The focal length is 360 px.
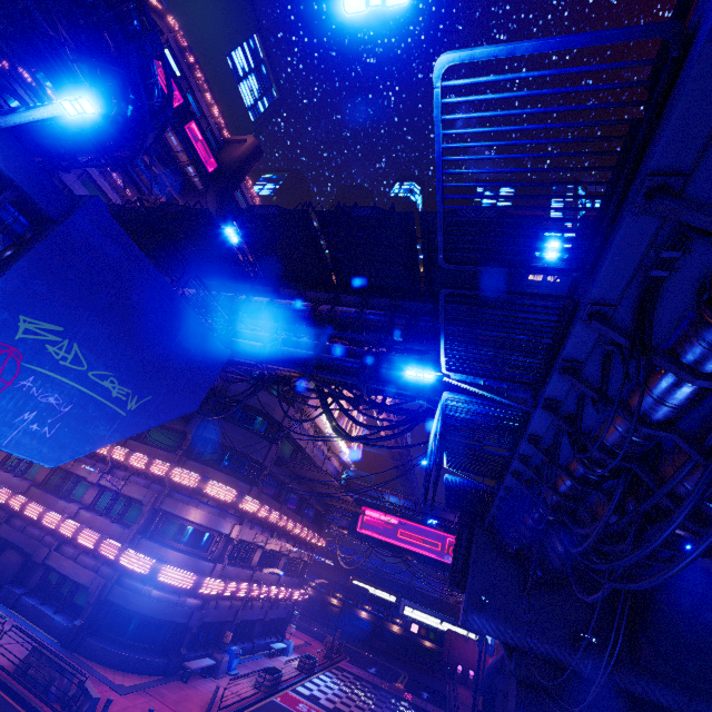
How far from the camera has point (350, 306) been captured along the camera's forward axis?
1808cm

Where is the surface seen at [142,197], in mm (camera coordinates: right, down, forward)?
(-14512, -10799, 24250)

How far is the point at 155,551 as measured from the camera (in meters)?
19.9

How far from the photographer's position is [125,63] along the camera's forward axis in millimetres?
14883

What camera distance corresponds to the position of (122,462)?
2325 cm

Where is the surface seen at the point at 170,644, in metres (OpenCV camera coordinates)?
(-10.03, 15.64, 19.28)

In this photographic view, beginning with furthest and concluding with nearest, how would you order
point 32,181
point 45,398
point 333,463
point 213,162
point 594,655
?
point 213,162 → point 333,463 → point 594,655 → point 45,398 → point 32,181

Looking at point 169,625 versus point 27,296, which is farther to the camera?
point 169,625

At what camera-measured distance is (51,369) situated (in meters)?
9.00

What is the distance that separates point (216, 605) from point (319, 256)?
72.2ft

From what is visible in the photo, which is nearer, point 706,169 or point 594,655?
point 706,169

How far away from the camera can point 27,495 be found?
23.5m

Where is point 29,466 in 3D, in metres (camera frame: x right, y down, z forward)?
(-23.45, 7.95, 25.56)

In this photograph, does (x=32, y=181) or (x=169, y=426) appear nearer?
(x=32, y=181)

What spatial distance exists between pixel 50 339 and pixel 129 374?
2.40 metres

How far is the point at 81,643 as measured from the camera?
58.3 ft

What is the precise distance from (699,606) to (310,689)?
971 inches

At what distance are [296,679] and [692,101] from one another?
115 feet

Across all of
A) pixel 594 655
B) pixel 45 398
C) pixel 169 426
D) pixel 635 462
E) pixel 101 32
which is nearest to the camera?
pixel 635 462

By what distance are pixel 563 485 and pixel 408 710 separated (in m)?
32.8

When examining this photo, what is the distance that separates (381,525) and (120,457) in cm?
2794

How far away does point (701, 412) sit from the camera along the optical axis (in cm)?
661

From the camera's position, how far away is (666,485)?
6184mm
